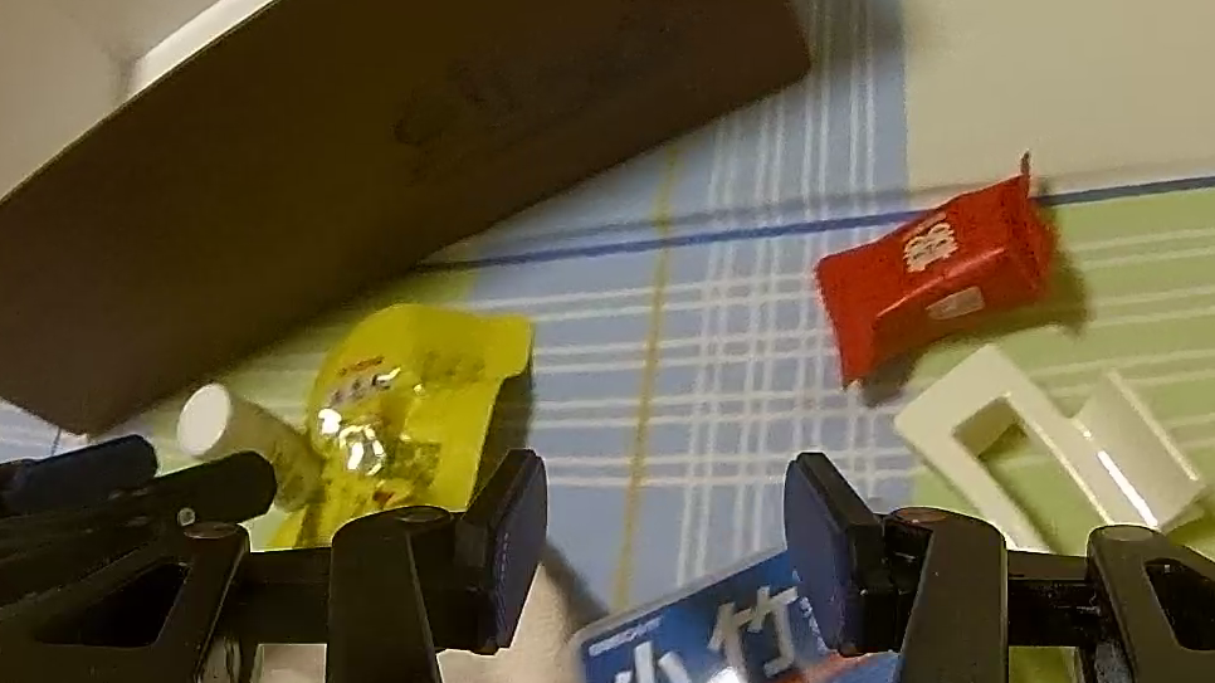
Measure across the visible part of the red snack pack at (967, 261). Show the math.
Actual size ≈ 6.5 cm
Opposite edges: (832, 332), (1052, 218)
Apparent size = √((1052 − 832)² + (332 − 218)²) = 248 px
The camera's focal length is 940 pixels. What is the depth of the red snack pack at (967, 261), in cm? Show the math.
Distance from the camera = focal length × actual size ÷ apparent size = 940 × 6.5 ÷ 248 = 24.6 cm
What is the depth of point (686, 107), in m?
0.30
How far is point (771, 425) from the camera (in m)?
0.25
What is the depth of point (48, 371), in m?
0.31
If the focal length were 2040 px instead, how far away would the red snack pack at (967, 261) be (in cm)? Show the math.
Distance from the camera = focal length × actual size ÷ apparent size = 2040 × 6.5 ÷ 248 = 53.5 cm
